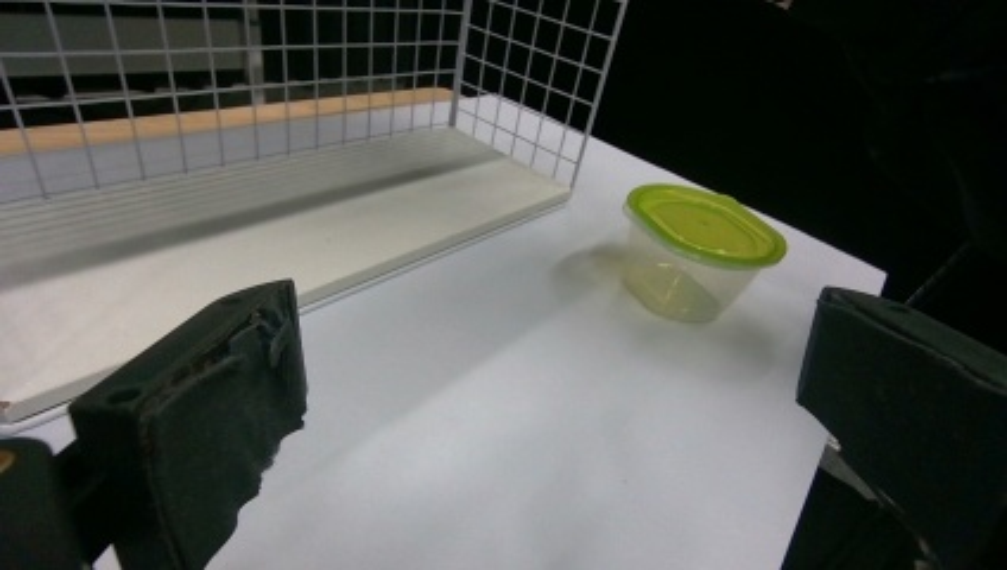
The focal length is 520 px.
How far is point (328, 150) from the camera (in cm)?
42.3
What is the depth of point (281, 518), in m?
0.19
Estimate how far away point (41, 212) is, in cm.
28.6
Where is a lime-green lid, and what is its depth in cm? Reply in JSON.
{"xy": [694, 219], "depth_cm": 35.3}
